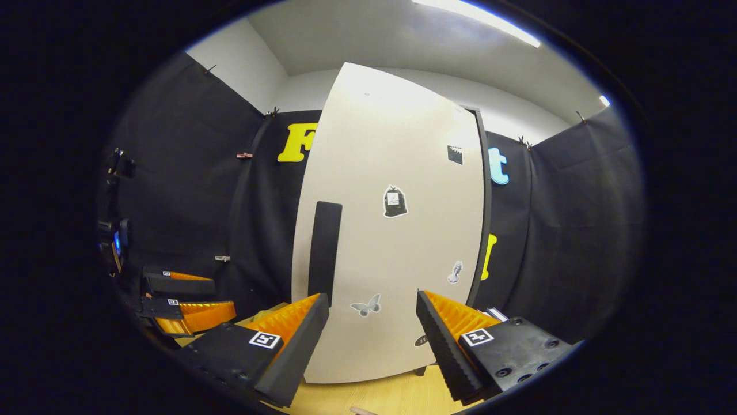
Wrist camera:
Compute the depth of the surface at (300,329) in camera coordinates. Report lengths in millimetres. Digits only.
84
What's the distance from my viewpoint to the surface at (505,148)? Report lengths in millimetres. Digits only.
827
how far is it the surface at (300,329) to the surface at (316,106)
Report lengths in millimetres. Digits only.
1423
